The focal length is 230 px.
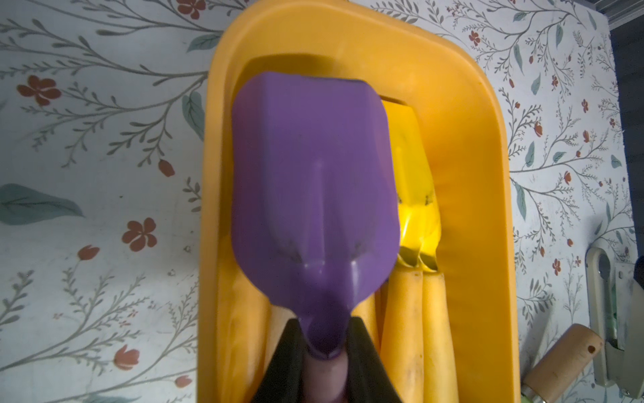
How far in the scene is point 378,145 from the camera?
9.8 cm

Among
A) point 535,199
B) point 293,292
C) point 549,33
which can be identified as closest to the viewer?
point 293,292

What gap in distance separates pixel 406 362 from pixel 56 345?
0.572ft

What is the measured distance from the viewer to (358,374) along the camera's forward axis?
65 millimetres

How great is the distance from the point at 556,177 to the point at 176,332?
0.400m

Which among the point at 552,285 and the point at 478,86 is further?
the point at 552,285

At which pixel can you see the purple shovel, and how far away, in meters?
[314,181], 0.084 meters

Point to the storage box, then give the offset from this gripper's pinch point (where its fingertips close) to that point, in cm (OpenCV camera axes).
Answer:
(463, 167), offset (9.6, -7.2, 5.7)

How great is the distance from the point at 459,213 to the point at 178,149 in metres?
0.183

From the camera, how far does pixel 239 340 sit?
5.09 inches

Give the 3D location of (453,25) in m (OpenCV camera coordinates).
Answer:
(0.130, -0.162, 0.221)

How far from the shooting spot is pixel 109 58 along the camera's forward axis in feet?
0.403

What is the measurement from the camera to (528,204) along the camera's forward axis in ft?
0.807

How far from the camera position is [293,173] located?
0.272 feet

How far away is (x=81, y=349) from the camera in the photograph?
0.112 metres

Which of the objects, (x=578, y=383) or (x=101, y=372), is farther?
(x=578, y=383)

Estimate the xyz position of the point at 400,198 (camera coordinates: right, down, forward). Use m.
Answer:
(0.043, -0.001, 0.122)

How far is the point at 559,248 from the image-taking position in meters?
0.262

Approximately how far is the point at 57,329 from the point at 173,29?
0.162m
